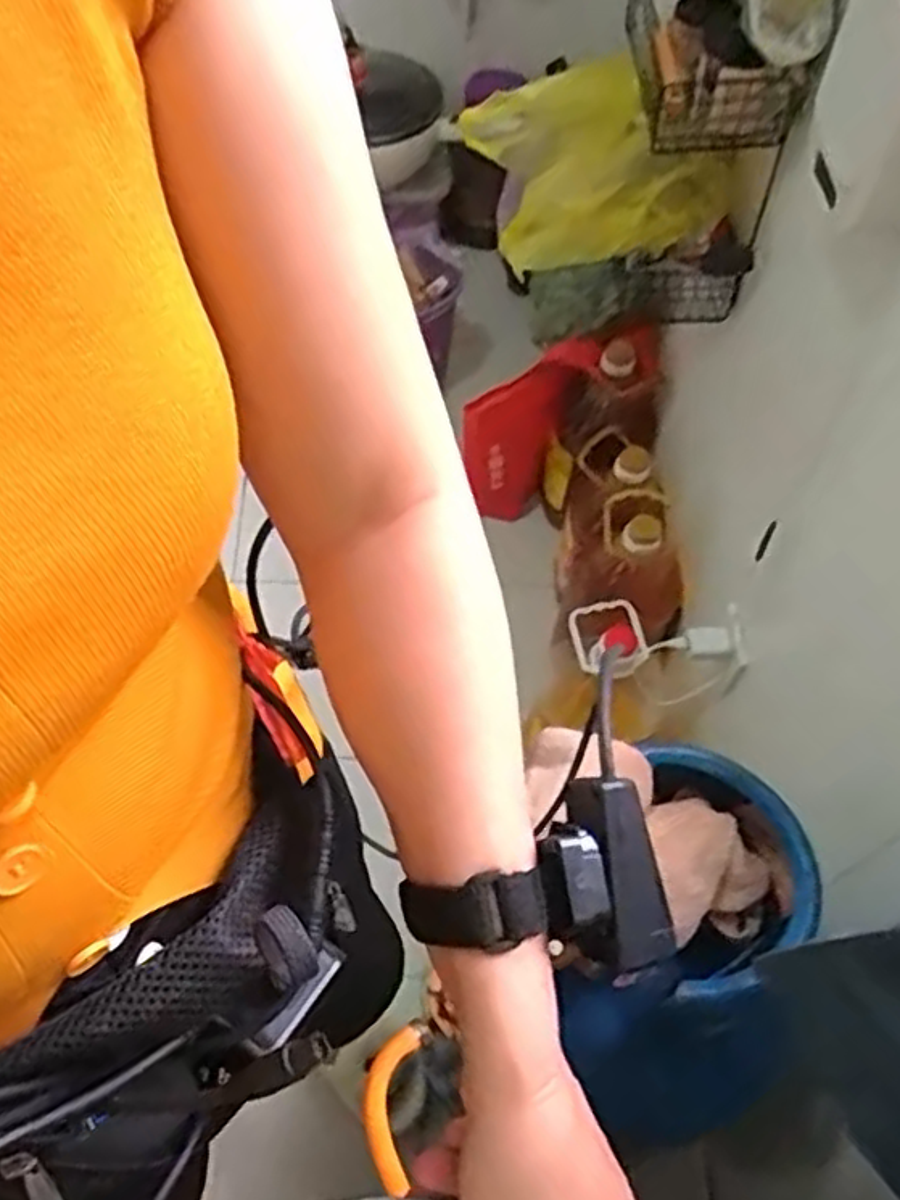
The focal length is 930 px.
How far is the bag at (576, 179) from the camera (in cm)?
106.6
